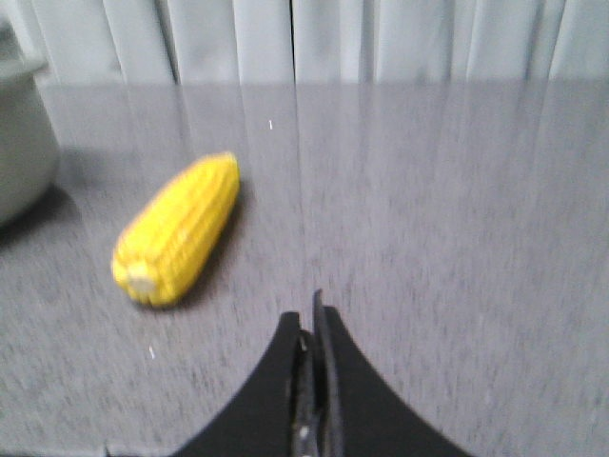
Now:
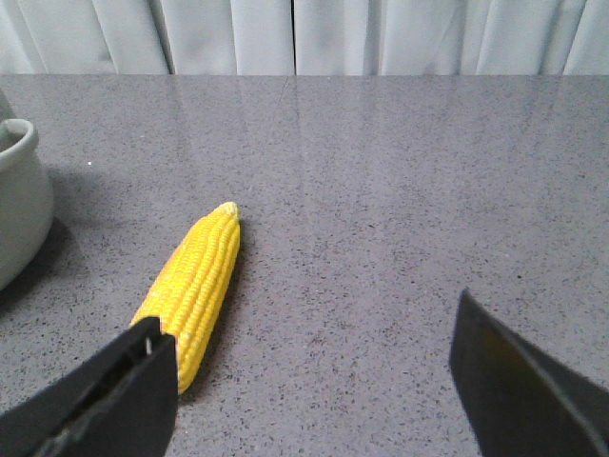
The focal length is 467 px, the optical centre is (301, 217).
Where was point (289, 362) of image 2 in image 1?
[286, 277]
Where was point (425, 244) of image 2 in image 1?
[421, 191]
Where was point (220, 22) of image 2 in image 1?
[223, 30]
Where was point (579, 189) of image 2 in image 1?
[570, 151]
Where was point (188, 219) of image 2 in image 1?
hidden
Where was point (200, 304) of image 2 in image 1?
[198, 215]
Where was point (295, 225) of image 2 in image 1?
[293, 181]
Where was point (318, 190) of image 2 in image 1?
[315, 157]
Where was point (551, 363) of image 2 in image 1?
on the gripper
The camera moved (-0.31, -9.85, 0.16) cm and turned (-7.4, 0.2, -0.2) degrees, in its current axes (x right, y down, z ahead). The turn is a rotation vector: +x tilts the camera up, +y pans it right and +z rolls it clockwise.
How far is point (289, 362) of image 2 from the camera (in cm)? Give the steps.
Match in image 1: (286, 277)
Lens distortion: small
Without the rotation = (286, 277) rotated by (7.4, -0.2, 0.2) degrees = (284, 216)
Parallax in y = 216 - 362 = -146 px
Pixels from centre = 216 - 217 = -1 px
Depth = (focal length * move down - pixels from centre * move ahead) / parallax = (467 * (-9.85) - (-1) * 0.16) / (-146) = (-4599.95 - (-0.16)) / (-146) = -4599.79 / (-146) = 31.5 cm
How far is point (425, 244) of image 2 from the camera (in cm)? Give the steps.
Match in image 1: (421, 191)
Lens distortion: small
Without the rotation = (421, 191) rotated by (7.4, -0.2, 0.2) degrees = (421, 130)
Parallax in y = 130 - 244 = -114 px
Pixels from centre = 130 - 217 = -87 px
Depth = (focal length * move down - pixels from centre * move ahead) / parallax = (467 * (-9.85) - (-87) * 0.16) / (-114) = (-4599.95 - (-13.92)) / (-114) = -4586.03 / (-114) = 40.2 cm
